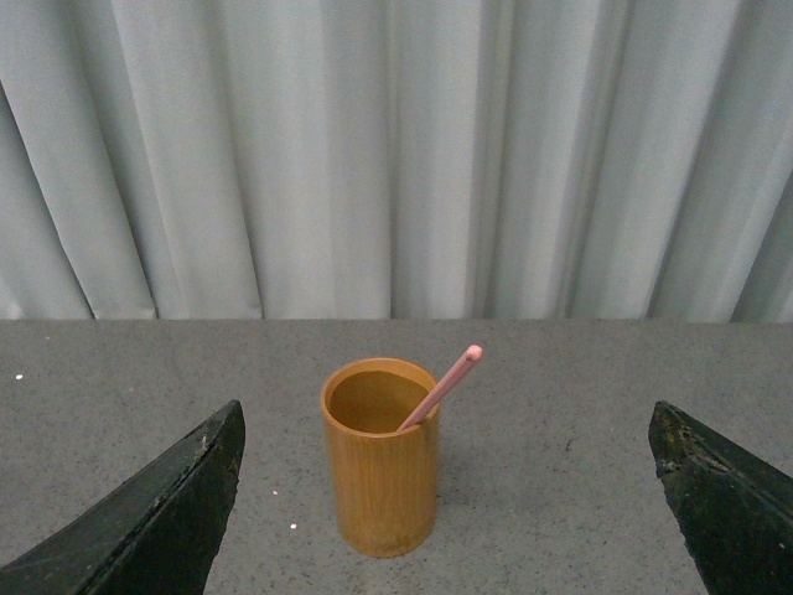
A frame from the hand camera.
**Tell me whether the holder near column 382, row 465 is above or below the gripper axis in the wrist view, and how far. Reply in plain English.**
In the gripper frame, the vertical correction needed to align with the holder is 18.3 centimeters down.

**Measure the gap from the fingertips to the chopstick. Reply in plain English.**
From the fingertips, the distance to the chopstick comes to 17.7 centimeters.

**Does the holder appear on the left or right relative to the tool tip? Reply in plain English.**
The holder lies to the gripper's left.

